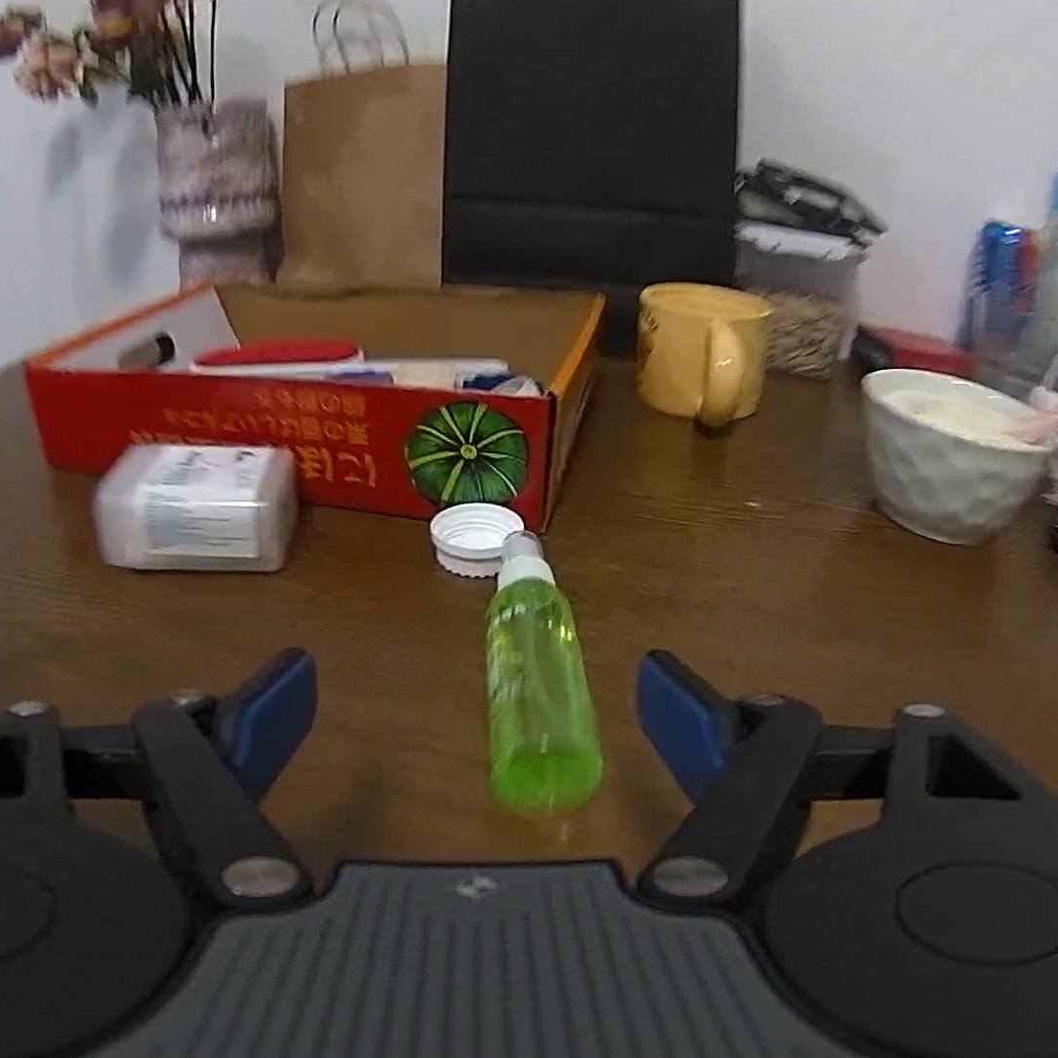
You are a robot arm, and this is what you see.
[request] The ribbed white cap near <473, 534> stays put while the green bottle is moved to it. Is that move closer to the camera or farther from the camera?
[reply] Farther.
[request] Looking at the gripper camera image, is the ribbed white cap near <473, 534> wider than 6 cm?
[reply] No.
